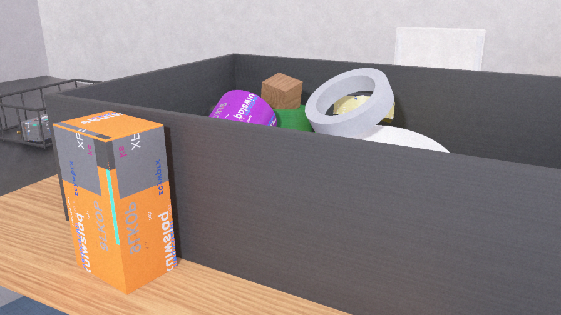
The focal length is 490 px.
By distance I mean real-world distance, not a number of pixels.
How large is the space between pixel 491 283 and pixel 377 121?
232 mm

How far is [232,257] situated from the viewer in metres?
0.515

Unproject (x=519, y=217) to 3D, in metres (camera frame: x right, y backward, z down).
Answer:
(0.174, -0.356, 0.044)

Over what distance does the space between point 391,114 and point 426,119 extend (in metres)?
0.114

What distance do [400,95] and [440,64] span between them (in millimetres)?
1823

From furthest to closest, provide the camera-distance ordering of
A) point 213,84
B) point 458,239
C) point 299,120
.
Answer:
point 213,84 → point 299,120 → point 458,239

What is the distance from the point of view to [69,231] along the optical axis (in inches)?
24.39

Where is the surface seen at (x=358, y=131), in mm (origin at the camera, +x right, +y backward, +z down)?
(89, -559, -30)

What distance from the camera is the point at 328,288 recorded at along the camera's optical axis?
464 millimetres

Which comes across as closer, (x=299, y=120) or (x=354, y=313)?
(x=354, y=313)

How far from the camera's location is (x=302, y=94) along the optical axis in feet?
2.822

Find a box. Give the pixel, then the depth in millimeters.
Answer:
(118, 197), 459 millimeters

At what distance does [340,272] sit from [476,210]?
13.9 cm

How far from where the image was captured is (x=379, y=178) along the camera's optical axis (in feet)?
1.322

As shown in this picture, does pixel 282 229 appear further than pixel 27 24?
No

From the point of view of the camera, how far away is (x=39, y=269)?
0.539 m

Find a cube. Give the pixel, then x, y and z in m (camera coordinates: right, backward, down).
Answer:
(282, 92), at (0.002, -0.682, -0.091)

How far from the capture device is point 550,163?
695mm

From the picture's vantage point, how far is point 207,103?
85.8 centimetres
